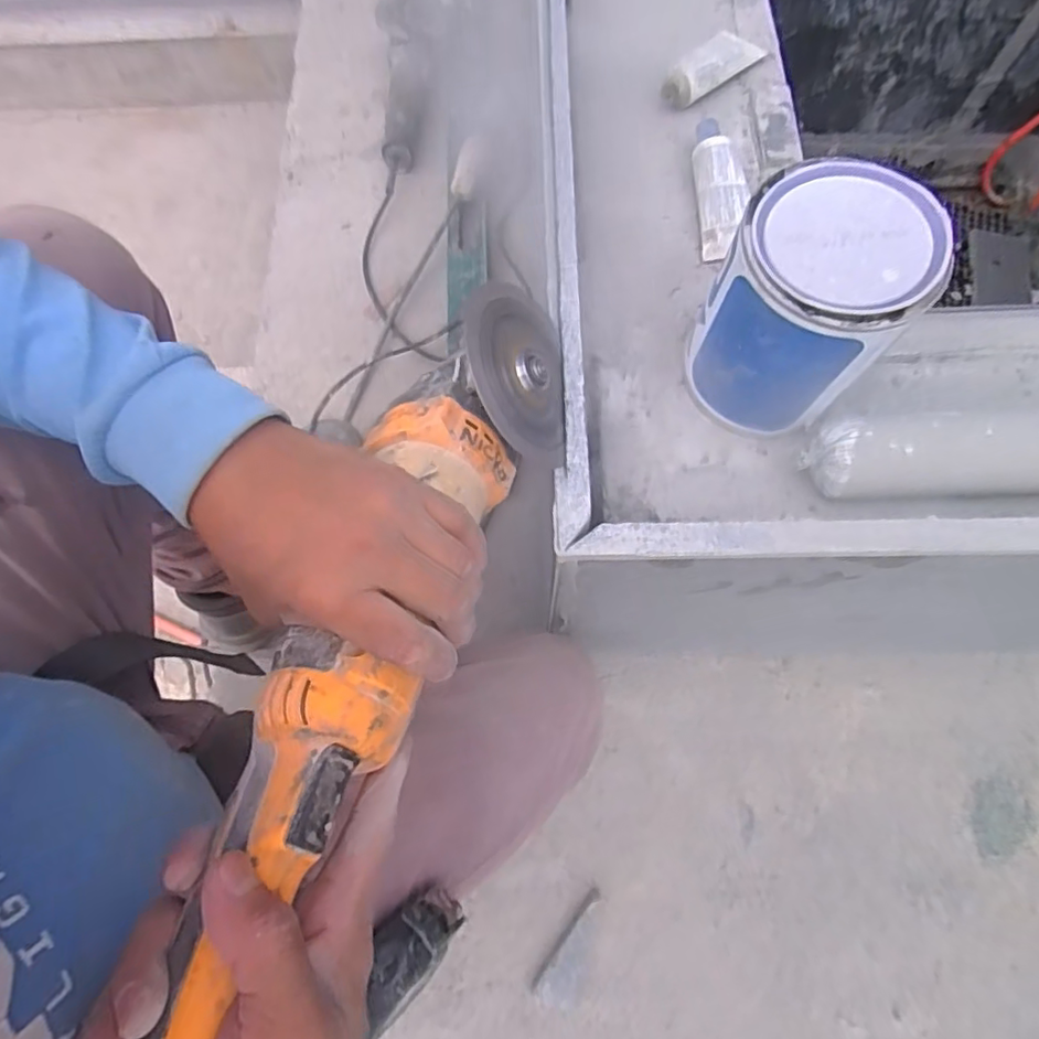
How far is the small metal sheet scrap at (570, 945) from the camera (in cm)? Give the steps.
Endpoints: (600, 890), (540, 1000)
Real size ≈ 12.8 cm
Size in pixels = √((600 − 540)² + (1000 − 890)²) = 125 px
Focal length ≈ 640 px
Depth = focal length × real size ÷ size in pixels = 640 × 12.8 ÷ 125 = 65.5 cm
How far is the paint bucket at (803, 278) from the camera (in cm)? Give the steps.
Endpoints: (697, 403), (923, 184)
Real size ≈ 17.9 cm
Size in pixels = √((923 − 697)² + (403 − 184)²) = 315 px
Depth = focal length × real size ÷ size in pixels = 640 × 17.9 ÷ 315 = 36.4 cm
